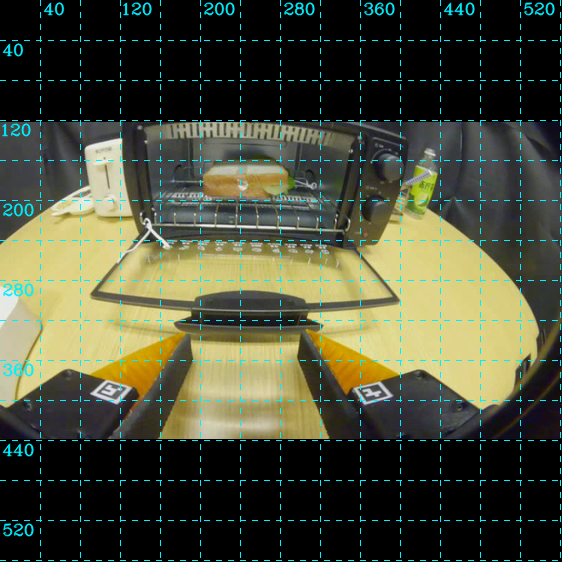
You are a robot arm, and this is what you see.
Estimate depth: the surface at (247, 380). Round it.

Approximately 15 centimetres

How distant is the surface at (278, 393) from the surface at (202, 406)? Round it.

Approximately 5 centimetres

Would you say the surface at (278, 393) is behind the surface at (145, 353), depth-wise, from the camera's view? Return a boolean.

True

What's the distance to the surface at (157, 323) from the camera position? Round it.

Approximately 17 centimetres

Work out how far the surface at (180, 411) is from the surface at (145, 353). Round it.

Approximately 6 centimetres

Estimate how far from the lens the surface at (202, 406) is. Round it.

Approximately 13 centimetres

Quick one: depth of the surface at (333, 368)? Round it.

Approximately 11 centimetres

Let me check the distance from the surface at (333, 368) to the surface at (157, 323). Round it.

Approximately 15 centimetres

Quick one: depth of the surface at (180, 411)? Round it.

Approximately 12 centimetres

